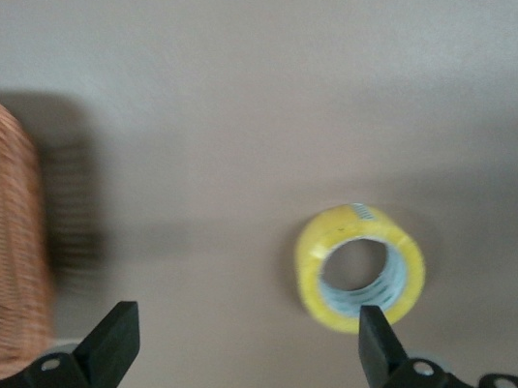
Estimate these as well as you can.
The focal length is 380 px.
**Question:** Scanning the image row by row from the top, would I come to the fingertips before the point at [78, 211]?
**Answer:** no

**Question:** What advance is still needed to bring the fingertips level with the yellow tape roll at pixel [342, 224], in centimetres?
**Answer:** about 16.3 centimetres

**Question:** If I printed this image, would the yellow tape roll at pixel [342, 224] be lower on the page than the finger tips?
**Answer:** no

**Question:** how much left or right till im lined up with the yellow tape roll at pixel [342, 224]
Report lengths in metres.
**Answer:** right by 0.070 metres

